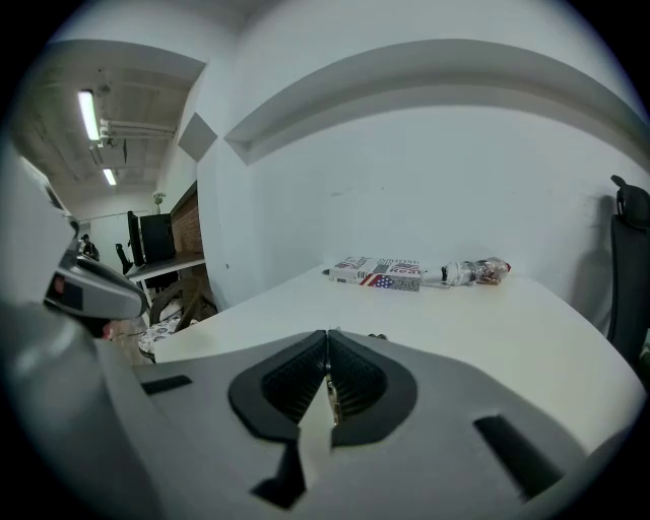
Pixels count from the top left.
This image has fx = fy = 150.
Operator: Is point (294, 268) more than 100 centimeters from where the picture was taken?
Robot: No.
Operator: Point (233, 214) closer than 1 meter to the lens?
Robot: Yes.
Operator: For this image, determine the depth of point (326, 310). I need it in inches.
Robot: 12.2
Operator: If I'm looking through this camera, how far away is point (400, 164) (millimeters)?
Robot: 429
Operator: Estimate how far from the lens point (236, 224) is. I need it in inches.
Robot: 30.8
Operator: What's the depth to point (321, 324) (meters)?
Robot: 0.265
